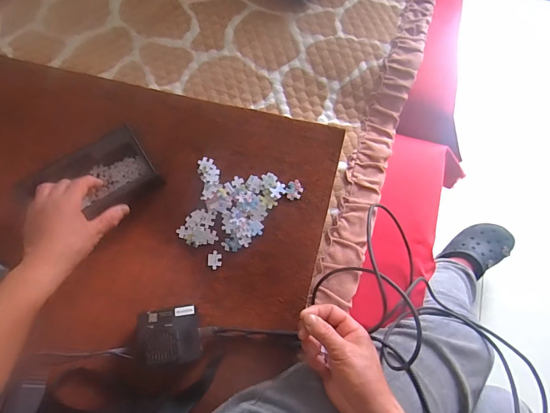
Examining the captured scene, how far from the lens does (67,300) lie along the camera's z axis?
0.470 meters

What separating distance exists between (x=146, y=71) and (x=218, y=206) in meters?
0.298

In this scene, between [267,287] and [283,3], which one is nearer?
[267,287]

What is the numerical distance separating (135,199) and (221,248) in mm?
156

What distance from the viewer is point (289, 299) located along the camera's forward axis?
0.482 m

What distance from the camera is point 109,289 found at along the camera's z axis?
49.0cm

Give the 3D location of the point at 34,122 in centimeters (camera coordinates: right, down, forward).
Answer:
(-38.1, -13.2, 53.7)

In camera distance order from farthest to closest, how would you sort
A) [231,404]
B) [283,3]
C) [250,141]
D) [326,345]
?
[283,3], [250,141], [231,404], [326,345]

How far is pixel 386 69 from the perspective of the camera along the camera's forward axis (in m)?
0.599

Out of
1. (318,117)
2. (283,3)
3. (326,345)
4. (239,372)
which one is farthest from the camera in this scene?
(283,3)

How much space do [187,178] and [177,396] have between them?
0.305 m

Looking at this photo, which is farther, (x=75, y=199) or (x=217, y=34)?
(x=217, y=34)

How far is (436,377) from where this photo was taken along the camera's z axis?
0.408 meters

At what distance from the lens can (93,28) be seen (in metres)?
0.629

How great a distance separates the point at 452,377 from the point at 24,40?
87.6 centimetres

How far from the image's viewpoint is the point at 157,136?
0.541 metres

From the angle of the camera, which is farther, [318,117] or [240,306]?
[318,117]

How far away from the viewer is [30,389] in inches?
12.83

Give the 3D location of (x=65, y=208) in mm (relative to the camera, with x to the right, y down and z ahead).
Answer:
(-251, 2, 407)

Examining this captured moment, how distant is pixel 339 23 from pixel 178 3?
0.308 metres

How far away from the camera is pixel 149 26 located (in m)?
0.635

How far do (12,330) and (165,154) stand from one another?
0.298 m

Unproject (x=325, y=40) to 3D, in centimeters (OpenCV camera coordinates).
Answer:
(9.3, -30.2, 61.9)
